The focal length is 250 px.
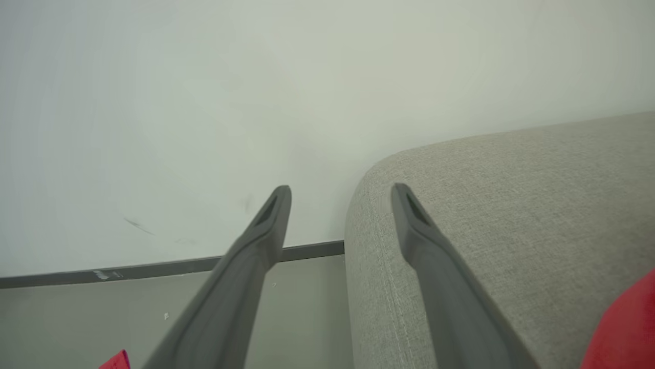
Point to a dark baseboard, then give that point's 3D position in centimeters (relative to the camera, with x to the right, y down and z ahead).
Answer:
[154, 269], at (-43.3, 21.9, 62.6)

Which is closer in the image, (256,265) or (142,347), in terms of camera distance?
(256,265)

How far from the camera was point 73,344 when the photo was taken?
0.518 m

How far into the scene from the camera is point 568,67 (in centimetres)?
35.7

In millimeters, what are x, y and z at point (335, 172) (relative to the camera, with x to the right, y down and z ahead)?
(16, -18, 467)

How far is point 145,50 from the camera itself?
13.20 inches

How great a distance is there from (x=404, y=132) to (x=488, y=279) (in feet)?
0.994

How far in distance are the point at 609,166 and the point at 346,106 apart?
29.9 cm

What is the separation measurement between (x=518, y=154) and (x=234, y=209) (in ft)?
1.549

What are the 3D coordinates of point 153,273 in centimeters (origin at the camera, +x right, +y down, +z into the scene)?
(-43.9, 23.2, 63.2)

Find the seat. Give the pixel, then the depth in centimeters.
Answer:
(511,205), 19.2 centimeters

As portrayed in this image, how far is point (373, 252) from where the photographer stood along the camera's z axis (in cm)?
22.6

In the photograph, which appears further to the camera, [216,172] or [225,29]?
[216,172]

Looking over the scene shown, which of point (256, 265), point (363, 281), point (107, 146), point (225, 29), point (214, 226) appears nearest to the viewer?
point (256, 265)

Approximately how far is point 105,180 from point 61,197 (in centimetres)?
12.5

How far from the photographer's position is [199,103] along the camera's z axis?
0.382 metres

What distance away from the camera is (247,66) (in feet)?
1.155

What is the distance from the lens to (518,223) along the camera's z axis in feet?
0.584

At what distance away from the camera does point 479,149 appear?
0.877 feet
